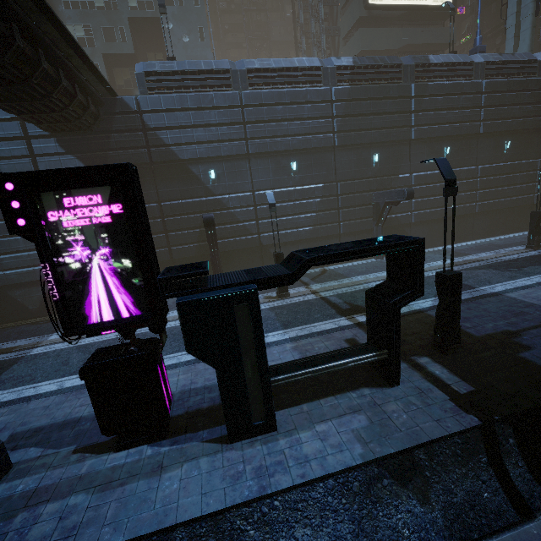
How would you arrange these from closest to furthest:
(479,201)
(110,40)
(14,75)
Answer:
(14,75) < (479,201) < (110,40)

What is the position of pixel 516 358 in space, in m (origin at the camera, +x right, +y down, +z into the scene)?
(6.86, 2.46, 7.53)

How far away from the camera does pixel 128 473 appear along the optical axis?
219 inches

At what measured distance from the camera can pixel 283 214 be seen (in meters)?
18.6

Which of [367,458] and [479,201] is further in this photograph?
[479,201]

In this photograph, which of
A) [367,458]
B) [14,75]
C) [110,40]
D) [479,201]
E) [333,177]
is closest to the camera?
[367,458]

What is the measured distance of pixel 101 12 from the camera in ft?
83.5

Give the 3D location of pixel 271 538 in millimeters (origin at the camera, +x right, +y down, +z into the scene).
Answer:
(22, 4593, 4629)

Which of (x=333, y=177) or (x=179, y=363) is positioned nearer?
(x=179, y=363)

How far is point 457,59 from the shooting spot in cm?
1980

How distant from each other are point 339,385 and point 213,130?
626 inches

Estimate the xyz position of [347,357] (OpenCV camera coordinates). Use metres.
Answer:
(2.04, 2.31, 7.14)

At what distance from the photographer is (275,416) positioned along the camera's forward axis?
19.9 feet

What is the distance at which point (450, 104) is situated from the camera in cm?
1967

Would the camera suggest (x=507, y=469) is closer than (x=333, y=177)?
Yes

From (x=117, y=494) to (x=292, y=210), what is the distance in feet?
54.4

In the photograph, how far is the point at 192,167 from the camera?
1700cm

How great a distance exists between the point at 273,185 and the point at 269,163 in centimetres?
142

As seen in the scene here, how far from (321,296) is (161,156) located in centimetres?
1254

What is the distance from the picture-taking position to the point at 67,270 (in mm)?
5316

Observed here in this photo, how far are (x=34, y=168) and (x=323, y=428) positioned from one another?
1930 centimetres

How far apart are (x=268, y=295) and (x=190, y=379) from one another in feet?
25.2

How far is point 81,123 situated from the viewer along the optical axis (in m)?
13.9
